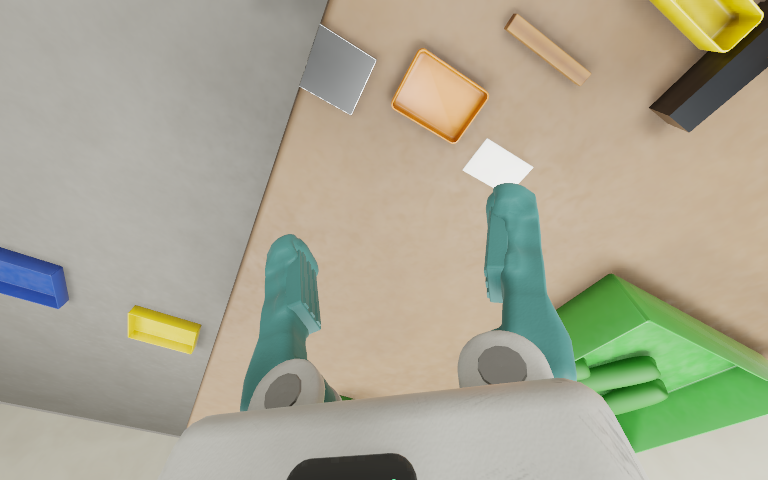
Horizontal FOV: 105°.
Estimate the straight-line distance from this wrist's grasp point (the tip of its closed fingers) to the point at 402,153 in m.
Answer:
0.489

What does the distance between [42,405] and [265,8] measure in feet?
16.589

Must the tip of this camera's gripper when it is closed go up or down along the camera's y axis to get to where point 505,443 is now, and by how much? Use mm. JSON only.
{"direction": "down", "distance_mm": 30}

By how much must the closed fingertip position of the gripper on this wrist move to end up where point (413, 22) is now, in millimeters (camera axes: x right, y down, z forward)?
(41, -329, 329)

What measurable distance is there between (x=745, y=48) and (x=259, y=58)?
136.5 cm

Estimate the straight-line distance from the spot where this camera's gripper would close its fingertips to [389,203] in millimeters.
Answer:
536

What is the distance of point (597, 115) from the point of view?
528 mm

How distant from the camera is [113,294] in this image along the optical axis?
7.049ft

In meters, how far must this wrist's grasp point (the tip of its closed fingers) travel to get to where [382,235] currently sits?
0.586

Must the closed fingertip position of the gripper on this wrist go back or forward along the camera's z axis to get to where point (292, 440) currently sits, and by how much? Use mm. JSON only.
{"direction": "back", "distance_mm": 77}

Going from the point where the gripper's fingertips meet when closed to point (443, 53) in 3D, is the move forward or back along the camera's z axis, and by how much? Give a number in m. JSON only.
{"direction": "forward", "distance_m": 0.353}

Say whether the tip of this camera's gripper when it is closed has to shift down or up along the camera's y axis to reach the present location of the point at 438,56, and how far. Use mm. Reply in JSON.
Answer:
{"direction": "up", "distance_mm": 294}

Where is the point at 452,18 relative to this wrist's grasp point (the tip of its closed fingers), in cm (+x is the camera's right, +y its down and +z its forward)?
(10.0, -33.2, 32.5)

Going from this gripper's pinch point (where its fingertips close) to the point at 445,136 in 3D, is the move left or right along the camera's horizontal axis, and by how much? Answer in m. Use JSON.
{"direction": "right", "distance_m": 0.110}

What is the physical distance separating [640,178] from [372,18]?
59.8cm

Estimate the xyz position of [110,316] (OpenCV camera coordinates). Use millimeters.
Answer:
(-2145, 600, 2316)

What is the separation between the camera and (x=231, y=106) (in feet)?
4.321

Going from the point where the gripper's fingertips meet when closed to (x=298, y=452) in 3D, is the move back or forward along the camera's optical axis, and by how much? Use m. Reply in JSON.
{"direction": "back", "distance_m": 0.078}

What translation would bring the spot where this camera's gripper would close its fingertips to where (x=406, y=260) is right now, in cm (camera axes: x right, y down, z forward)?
(5.3, 5.6, 63.4)

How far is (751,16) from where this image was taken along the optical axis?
0.413 m
